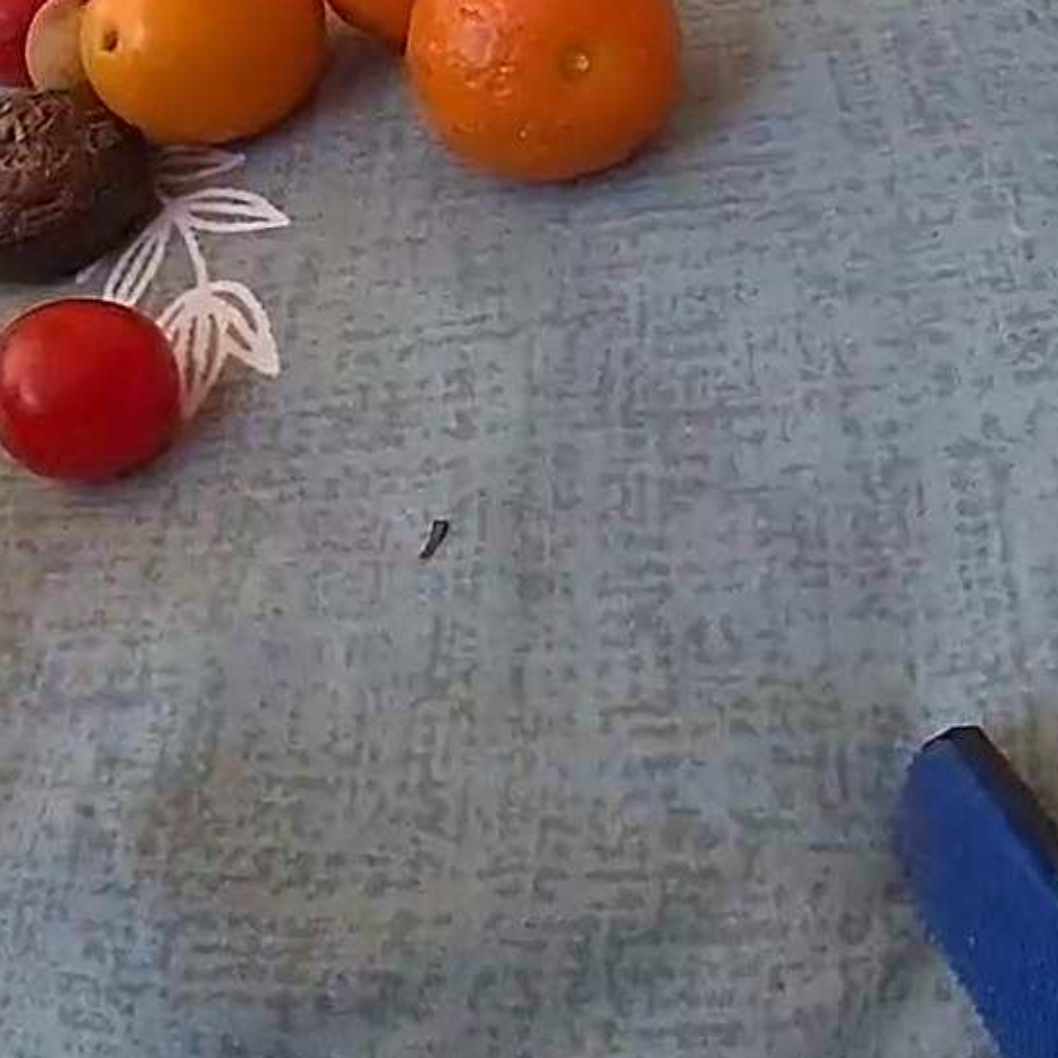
Discarding the one that sits lower in the picture, which of the orange near (541,37) or the tomato near (78,389) is kept?
the orange
If the tomato near (78,389) were exchanged with the orange near (541,37), would the tomato near (78,389) have to travel leftward in the camera's view?
no
Suppose the orange near (541,37) stays put and the tomato near (78,389) gets nudged away from it. Seen from the camera, does the tomato near (78,389) slide right or left?
left
